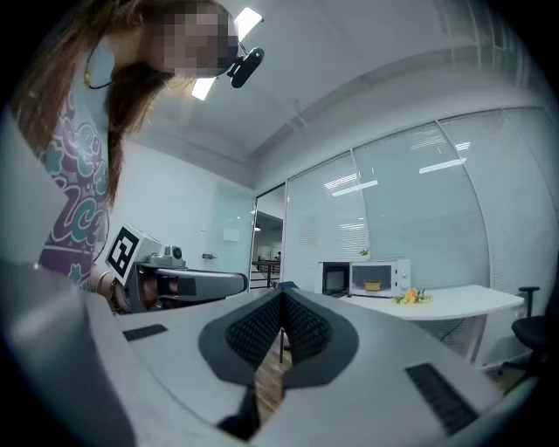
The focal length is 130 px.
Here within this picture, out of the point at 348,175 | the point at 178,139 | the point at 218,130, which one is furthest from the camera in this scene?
the point at 218,130

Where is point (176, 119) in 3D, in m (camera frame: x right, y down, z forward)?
(-1.877, -1.868, 1.589)

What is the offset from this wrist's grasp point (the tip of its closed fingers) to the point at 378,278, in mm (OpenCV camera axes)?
(658, 315, 626)

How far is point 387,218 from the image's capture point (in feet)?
3.23

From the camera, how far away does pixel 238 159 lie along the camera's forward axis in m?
2.58

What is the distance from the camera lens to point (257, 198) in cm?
268.8

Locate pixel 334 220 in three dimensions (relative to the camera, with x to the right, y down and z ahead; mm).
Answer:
(570, -34, 1382)

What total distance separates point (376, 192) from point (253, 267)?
2463mm

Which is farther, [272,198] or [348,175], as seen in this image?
[272,198]

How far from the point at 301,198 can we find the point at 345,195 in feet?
2.02

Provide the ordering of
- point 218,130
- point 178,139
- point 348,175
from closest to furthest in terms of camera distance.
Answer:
point 348,175 → point 178,139 → point 218,130

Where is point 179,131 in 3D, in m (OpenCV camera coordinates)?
(-1.894, -1.706, 1.758)

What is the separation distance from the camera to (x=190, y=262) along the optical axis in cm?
167.4

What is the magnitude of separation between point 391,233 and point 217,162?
2839 millimetres

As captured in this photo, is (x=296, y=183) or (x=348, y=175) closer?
(x=348, y=175)

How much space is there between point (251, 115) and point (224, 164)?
1045mm

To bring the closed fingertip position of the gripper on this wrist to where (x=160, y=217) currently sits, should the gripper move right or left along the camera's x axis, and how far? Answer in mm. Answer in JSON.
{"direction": "left", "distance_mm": 1745}

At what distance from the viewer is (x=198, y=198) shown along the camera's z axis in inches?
75.73

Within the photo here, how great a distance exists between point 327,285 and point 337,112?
236.7cm

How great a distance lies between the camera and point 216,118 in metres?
1.86

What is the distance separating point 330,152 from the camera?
1574 millimetres

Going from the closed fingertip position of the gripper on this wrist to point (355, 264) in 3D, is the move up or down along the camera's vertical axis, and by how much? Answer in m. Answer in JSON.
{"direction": "down", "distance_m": 0.245}

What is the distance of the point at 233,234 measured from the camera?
2.22 meters

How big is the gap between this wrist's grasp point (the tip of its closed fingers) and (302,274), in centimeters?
152.2

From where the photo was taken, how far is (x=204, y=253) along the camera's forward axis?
1836 millimetres

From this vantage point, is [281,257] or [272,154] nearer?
[281,257]

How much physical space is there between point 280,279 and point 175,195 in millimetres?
2009
